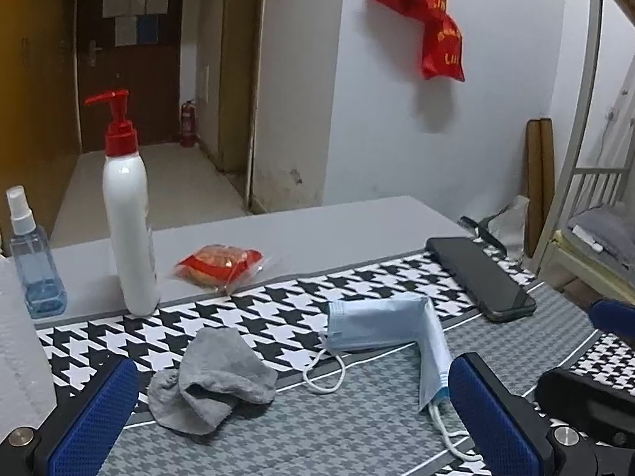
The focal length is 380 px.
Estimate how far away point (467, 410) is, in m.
0.091
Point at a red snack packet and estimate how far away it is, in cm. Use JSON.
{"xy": [217, 265], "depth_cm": 37.2}
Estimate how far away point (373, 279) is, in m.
0.407
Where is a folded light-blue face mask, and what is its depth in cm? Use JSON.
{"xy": [391, 326], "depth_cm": 30.2}
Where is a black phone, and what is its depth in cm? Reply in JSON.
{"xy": [482, 277], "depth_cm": 39.8}
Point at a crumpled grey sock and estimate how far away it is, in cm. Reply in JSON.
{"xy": [212, 381], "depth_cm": 22.8}
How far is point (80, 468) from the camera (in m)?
0.066
